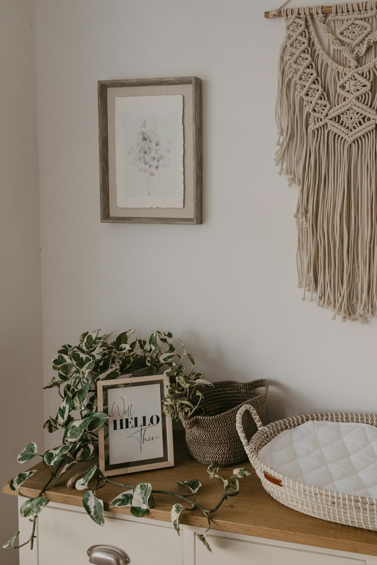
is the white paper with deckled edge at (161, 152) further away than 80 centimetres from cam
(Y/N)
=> Y
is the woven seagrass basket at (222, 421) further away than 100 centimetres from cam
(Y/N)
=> Y
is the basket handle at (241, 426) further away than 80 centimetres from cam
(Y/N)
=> Y
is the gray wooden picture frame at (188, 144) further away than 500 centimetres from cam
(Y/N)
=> N
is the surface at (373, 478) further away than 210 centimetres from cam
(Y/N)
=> N
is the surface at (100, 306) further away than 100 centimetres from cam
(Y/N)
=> Y
